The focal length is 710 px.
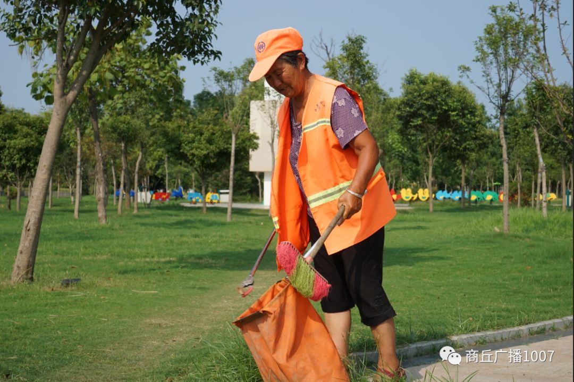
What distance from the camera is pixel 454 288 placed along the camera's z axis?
30.4ft

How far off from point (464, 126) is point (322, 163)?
3830 centimetres

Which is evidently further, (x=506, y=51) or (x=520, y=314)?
(x=506, y=51)

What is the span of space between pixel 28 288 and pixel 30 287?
0.03m

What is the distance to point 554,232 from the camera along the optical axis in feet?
60.7

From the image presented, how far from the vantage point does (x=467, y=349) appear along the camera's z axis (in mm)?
5305

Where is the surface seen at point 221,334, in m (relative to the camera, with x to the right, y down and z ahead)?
(-0.54, 1.18, 5.80)

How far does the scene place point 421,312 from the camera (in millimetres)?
7188

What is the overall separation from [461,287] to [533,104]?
54.7 feet

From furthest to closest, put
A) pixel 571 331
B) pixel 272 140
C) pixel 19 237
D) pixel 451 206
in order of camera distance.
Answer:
1. pixel 451 206
2. pixel 272 140
3. pixel 19 237
4. pixel 571 331

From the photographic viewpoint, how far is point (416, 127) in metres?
41.0

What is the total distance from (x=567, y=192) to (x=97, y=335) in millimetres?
70225

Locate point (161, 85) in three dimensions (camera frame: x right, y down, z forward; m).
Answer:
(-2.13, -1.78, 12.05)

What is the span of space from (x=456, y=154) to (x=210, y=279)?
34821 mm

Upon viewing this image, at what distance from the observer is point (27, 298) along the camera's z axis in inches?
315

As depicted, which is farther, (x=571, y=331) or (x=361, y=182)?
(x=571, y=331)

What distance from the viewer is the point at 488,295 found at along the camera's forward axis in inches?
337

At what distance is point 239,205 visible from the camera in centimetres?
5325

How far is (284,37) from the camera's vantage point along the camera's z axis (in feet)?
13.0

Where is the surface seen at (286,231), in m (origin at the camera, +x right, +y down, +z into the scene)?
(0.00, 0.25, 4.29)

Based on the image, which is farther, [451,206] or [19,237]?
[451,206]

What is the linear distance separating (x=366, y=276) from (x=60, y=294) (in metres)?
5.34

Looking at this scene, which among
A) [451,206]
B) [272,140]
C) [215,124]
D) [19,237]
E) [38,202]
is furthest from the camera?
[451,206]
